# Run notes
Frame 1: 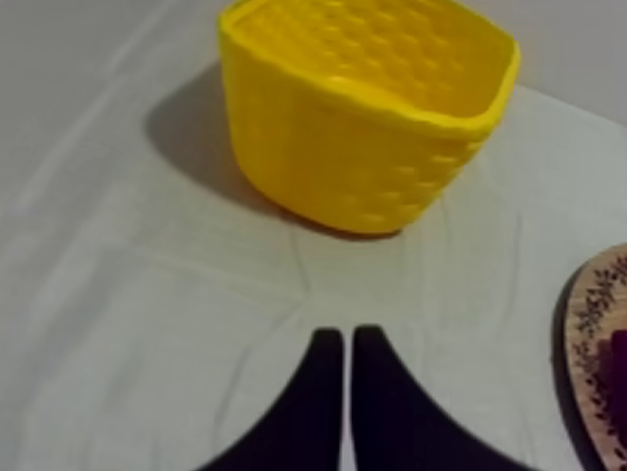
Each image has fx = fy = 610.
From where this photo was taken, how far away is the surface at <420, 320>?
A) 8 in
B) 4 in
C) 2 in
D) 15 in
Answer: D)
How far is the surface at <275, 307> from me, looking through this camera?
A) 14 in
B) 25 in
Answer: A)
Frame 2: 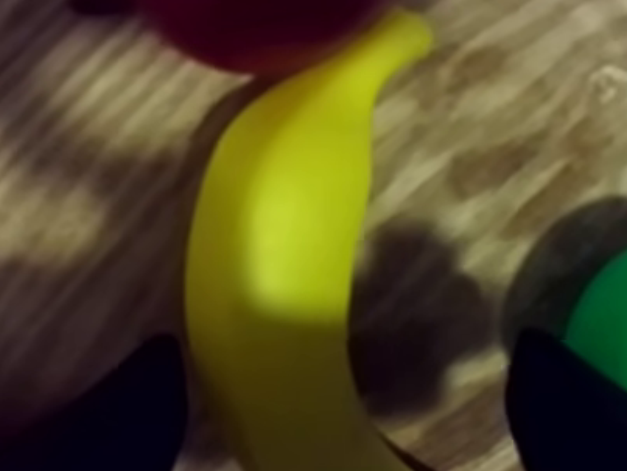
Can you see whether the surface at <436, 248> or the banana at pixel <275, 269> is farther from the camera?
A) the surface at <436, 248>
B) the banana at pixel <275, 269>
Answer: A)
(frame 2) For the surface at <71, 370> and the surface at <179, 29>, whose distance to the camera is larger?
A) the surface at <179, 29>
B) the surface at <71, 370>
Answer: B)
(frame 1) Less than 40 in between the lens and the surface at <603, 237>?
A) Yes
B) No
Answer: A)
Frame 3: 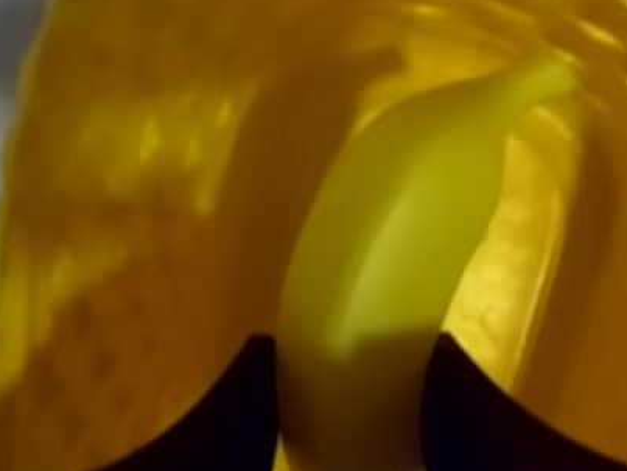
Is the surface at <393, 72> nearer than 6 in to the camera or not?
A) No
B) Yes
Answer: A)
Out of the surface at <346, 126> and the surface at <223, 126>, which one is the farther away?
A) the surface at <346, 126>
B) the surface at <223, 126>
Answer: A)
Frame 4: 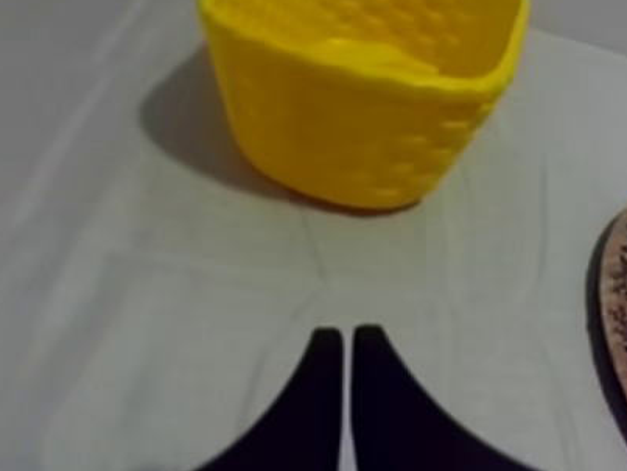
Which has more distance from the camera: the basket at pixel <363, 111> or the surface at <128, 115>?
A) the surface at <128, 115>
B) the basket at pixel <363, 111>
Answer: A)
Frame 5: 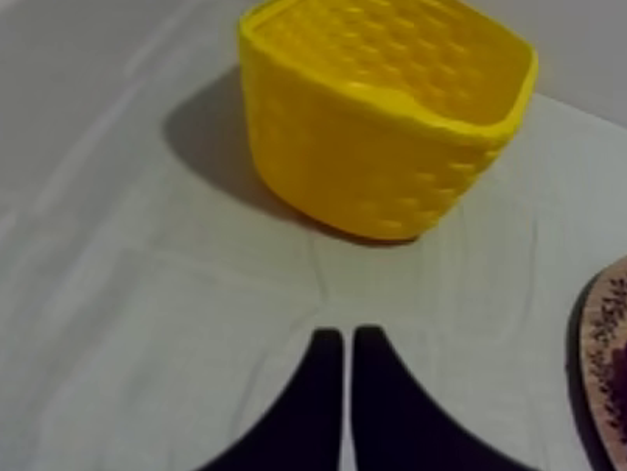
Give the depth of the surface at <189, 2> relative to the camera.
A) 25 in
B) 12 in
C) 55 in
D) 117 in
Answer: A)
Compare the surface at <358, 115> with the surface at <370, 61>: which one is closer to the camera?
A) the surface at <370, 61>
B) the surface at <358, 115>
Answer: B)
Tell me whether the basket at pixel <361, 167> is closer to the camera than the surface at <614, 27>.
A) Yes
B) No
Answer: A)
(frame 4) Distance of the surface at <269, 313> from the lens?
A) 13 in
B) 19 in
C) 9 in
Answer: A)
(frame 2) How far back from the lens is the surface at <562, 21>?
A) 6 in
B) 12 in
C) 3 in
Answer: A)
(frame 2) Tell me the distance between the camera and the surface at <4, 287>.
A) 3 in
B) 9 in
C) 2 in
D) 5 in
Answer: D)
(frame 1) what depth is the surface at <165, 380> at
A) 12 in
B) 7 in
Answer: A)
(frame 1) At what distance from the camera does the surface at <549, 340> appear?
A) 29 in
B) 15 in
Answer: B)
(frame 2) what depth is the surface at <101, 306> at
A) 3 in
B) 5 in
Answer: B)
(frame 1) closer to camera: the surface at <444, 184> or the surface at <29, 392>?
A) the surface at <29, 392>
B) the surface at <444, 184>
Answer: A)
